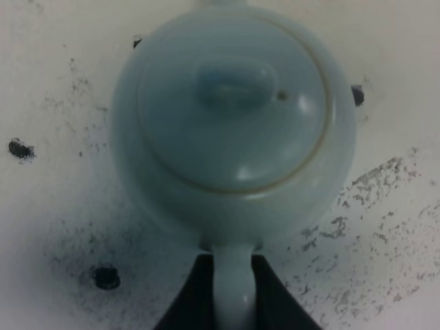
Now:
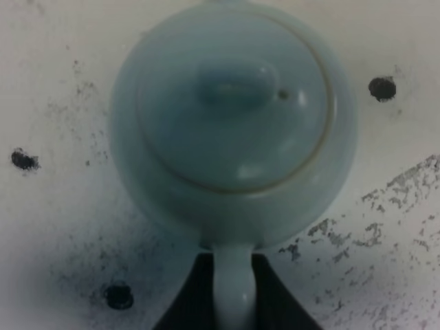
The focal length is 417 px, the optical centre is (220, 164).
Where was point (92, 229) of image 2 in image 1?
[81, 217]
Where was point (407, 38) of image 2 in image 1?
[370, 54]
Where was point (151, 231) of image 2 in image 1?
[136, 220]
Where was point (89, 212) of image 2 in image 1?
[79, 201]
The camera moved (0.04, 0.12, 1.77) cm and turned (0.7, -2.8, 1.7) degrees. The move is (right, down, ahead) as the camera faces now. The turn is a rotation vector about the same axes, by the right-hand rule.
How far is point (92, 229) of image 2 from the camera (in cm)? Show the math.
In image 1: (81, 217)
Lens distortion: small
Without the rotation = (81, 217) rotated by (-0.7, 2.8, -1.7) degrees = (105, 225)
Disparity in x = 105 − 92 = 13 px
Pixels from centre = 105 − 220 = -115 px
Depth = (focal length × move right − pixels from centre × move ahead) / disparity = (417 × 0.04 − (-115) × 1.77) / 13 = (16.68 − (-203.55)) / 13 = 220.23 / 13 = 16.9 cm
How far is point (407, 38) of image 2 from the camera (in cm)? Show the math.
In image 1: (370, 54)
Lens distortion: small
Without the rotation = (370, 54) rotated by (-0.7, 2.8, -1.7) degrees = (390, 53)
Disparity in x = 390 − 407 = -17 px
Pixels from centre = 390 − 220 = 170 px
Depth = (focal length × move right − pixels from centre × move ahead) / disparity = (417 × 0.04 − 170 × 1.77) / (-17) = (16.68 − 300.9) / (-17) = -284.22 / (-17) = 16.7 cm
